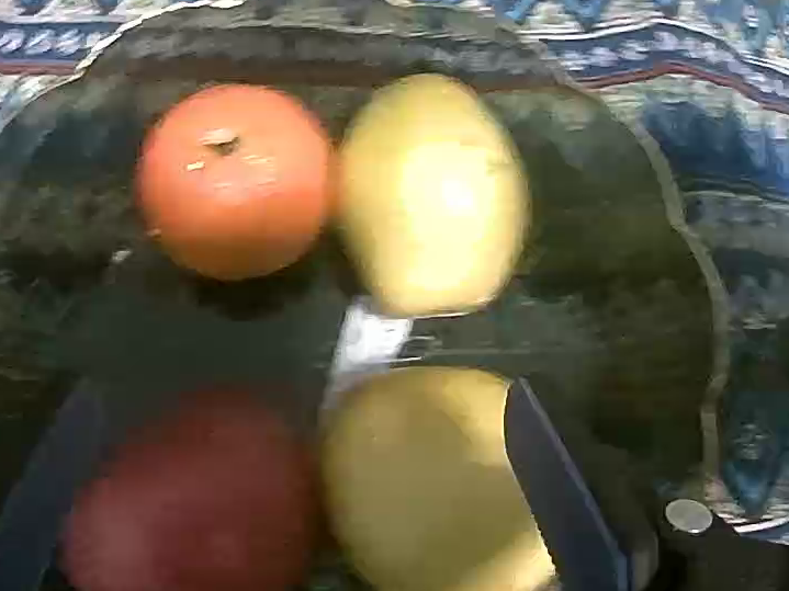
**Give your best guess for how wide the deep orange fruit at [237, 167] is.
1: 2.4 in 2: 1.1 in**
1

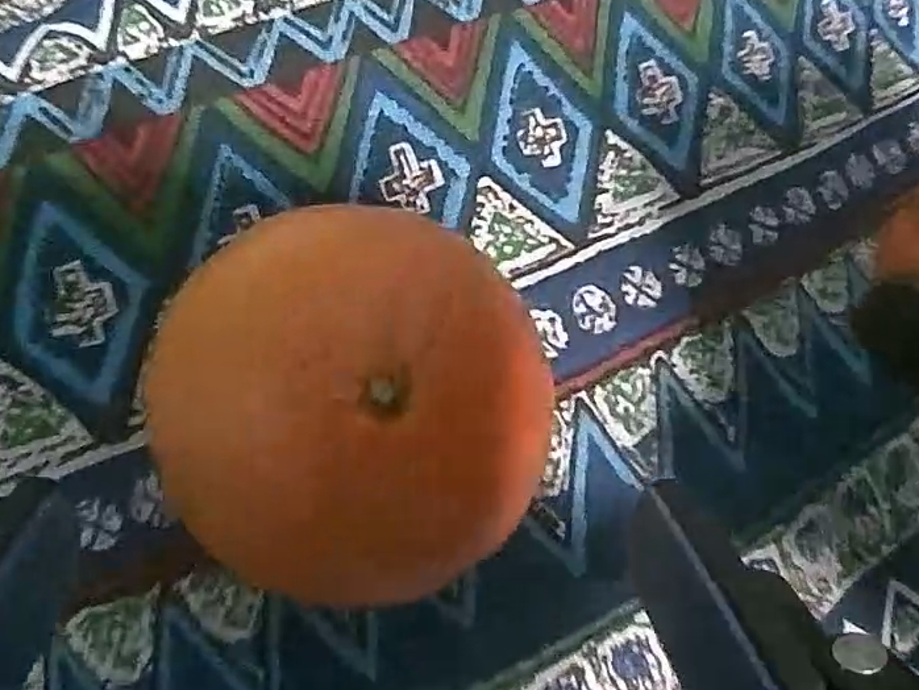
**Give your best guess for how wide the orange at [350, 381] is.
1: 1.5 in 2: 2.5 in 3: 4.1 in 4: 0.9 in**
2

